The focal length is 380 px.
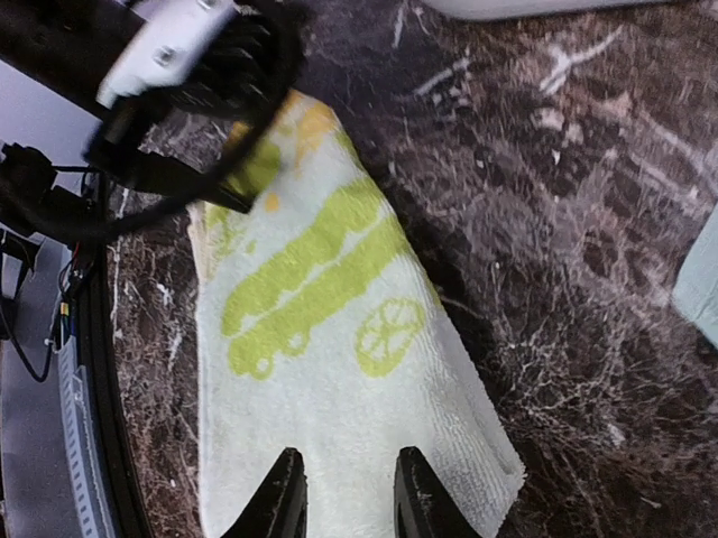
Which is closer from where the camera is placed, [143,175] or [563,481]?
[563,481]

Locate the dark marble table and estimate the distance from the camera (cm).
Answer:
[583, 224], 13.1 cm

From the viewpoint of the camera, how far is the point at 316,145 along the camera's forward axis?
0.182 meters

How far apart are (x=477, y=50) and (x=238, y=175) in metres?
0.159

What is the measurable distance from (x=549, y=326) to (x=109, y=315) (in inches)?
13.44

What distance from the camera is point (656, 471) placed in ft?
0.288

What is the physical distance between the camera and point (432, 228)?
16.7cm

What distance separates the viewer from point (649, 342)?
105 mm

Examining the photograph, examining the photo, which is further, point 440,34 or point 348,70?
point 348,70

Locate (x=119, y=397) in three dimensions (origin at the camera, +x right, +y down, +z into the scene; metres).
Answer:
(-0.179, 0.100, 0.254)

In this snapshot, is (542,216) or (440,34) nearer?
(542,216)

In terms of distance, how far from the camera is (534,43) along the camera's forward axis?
17.0cm

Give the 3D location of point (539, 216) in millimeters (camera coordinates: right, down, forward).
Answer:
(78, -22, 142)

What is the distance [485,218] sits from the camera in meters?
0.155

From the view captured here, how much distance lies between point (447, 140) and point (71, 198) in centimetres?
43.1

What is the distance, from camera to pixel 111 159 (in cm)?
15.0

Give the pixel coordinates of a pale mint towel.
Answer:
(701, 281)

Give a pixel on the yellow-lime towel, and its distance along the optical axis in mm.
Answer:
(338, 371), 150 mm

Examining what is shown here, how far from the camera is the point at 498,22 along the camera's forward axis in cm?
18.8

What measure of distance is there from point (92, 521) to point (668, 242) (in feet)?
1.374
